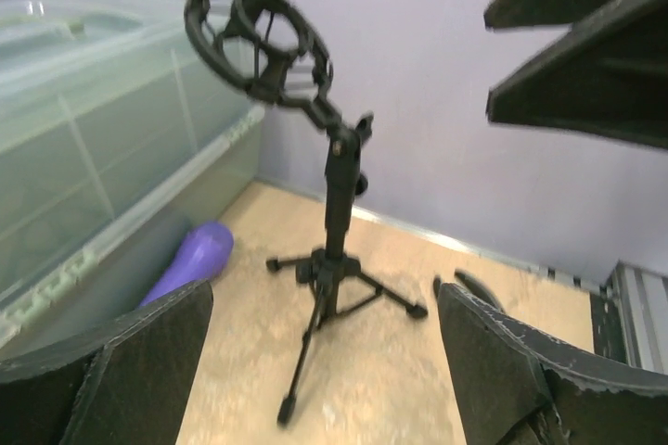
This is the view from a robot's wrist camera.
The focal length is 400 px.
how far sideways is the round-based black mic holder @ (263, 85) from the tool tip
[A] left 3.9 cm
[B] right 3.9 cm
A
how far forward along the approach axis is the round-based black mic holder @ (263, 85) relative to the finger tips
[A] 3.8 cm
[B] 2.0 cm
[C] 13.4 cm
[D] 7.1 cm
C
